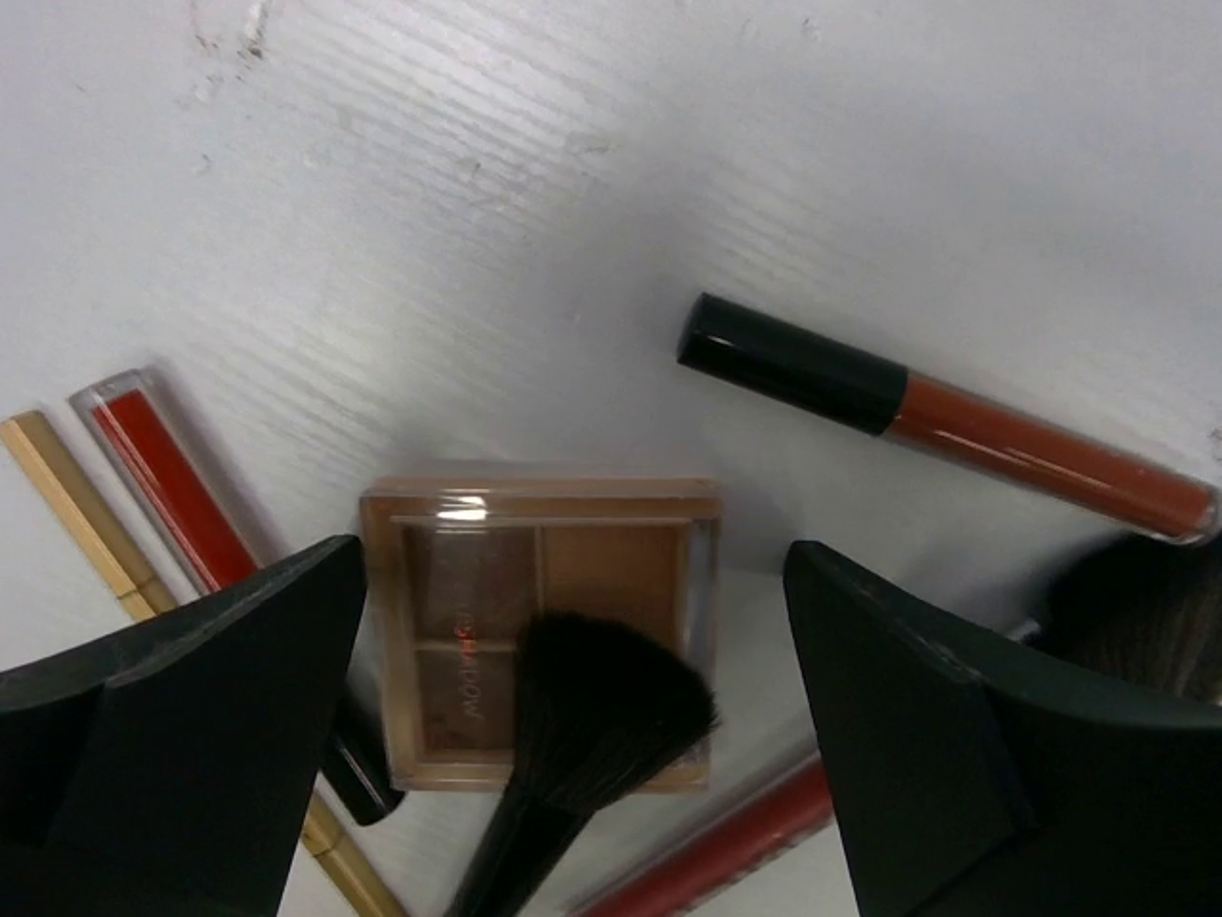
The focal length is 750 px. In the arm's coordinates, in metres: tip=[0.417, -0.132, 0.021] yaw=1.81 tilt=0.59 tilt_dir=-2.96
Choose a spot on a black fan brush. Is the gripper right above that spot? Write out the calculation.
Black fan brush: at (590, 717)
Spot straight below the gripper: (575, 556)
Offset right in the picture ≈ 0.003 m
Offset up in the picture ≈ -0.023 m
Picture right, in the arm's axes = (cos(yaw), sin(yaw)) = (cos(1.81), sin(1.81)) = (-0.237, 0.972)
Picture up, in the arm's axes = (-sin(yaw), cos(yaw)) = (-0.972, -0.237)
Move = offset right * picture right + offset up * picture up = 0.003 * (-0.237, 0.972) + (-0.023) * (-0.972, -0.237) = (0.022, 0.008) m
Goal = tip + move = (0.417, -0.132) + (0.022, 0.008) = (0.439, -0.124) m
Distance to move = sqrt(0.022^2 + 0.008^2) = 0.023 m
Lined up (within 0.02 m)? 0.023 >= 0.02, so no
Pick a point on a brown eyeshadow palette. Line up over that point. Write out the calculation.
Brown eyeshadow palette: at (611, 570)
Spot straight below the gripper: (575, 556)
Offset right in the picture ≈ 0.007 m
Offset up in the picture ≈ -0.001 m
Picture right, in the arm's axes = (cos(yaw), sin(yaw)) = (cos(1.81), sin(1.81)) = (-0.237, 0.972)
Picture up, in the arm's axes = (-sin(yaw), cos(yaw)) = (-0.972, -0.237)
Move = offset right * picture right + offset up * picture up = 0.007 * (-0.237, 0.972) + (-0.001) * (-0.972, -0.237) = (-0.001, 0.007) m
Goal = tip + move = (0.417, -0.132) + (-0.001, 0.007) = (0.416, -0.125) m
Distance to move = sqrt((-0.001)^2 + 0.007^2) = 0.007 m
Already lined up (within 0.02 m)? 0.007 < 0.02, so yes
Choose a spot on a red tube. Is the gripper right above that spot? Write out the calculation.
Red tube: at (163, 476)
Spot straight below the gripper: (575, 556)
Offset right in the picture ≈ -0.076 m
Offset up in the picture ≈ 0.018 m
Picture right, in the arm's axes = (cos(yaw), sin(yaw)) = (cos(1.81), sin(1.81)) = (-0.237, 0.972)
Picture up, in the arm's axes = (-sin(yaw), cos(yaw)) = (-0.972, -0.237)
Move = offset right * picture right + offset up * picture up = -0.076 * (-0.237, 0.972) + 0.018 * (-0.972, -0.237) = (0.001, -0.078) m
Goal = tip + move = (0.417, -0.132) + (0.001, -0.078) = (0.418, -0.210) m
Distance to move = sqrt(0.001^2 + (-0.078)^2) = 0.078 m
Lined up (within 0.02 m)? 0.078 >= 0.02, so no
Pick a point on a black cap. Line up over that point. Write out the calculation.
Black cap: at (793, 363)
Spot straight below the gripper: (575, 556)
Offset right in the picture ≈ 0.038 m
Offset up in the picture ≈ 0.040 m
Picture right, in the arm's axes = (cos(yaw), sin(yaw)) = (cos(1.81), sin(1.81)) = (-0.237, 0.972)
Picture up, in the arm's axes = (-sin(yaw), cos(yaw)) = (-0.972, -0.237)
Move = offset right * picture right + offset up * picture up = 0.038 * (-0.237, 0.972) + 0.040 * (-0.972, -0.237) = (-0.048, 0.027) m
Goal = tip + move = (0.417, -0.132) + (-0.048, 0.027) = (0.369, -0.105) m
Distance to move = sqrt((-0.048)^2 + 0.027^2) = 0.055 m
Already lined up (within 0.02 m)? 0.055 >= 0.02, so no
